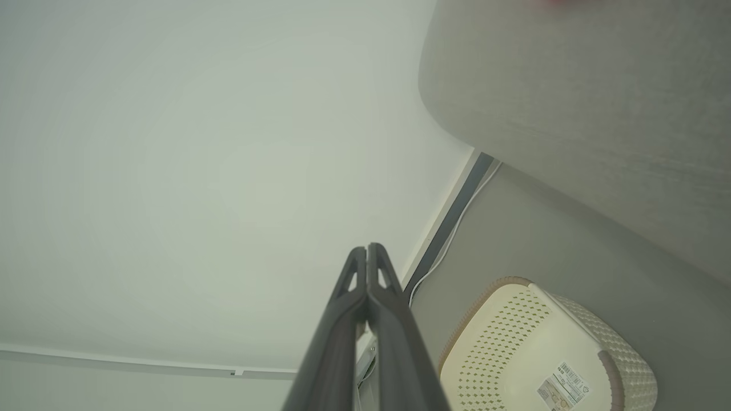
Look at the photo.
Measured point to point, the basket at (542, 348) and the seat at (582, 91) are 496 mm apart.
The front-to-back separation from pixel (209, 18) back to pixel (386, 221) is 314 mm.
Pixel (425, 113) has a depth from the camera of 667 mm.
